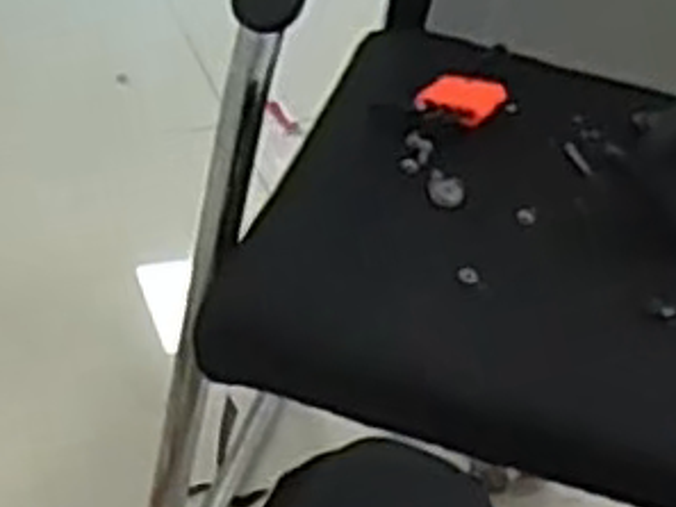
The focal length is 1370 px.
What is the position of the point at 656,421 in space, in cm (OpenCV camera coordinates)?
(18.6, 10.0, 82.6)

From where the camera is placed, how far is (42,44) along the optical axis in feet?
6.225

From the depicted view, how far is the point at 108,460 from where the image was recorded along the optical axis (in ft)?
4.348

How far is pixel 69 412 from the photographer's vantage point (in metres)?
1.386

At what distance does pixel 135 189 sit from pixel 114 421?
506 millimetres

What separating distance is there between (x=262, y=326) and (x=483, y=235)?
164mm

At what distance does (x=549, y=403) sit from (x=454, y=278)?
0.100m

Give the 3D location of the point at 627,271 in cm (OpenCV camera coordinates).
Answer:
(18.4, 1.3, 90.5)

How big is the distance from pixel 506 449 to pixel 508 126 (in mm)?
291

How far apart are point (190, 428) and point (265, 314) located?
167 mm

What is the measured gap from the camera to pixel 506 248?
912mm

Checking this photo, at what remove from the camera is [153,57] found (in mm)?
1914

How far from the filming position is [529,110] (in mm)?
1058

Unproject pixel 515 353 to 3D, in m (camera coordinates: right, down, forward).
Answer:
(0.106, 0.061, 0.843)

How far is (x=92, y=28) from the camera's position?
1.925 m

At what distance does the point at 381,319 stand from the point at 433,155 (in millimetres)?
183

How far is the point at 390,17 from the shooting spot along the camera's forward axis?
3.908 ft

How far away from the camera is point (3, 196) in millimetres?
1762
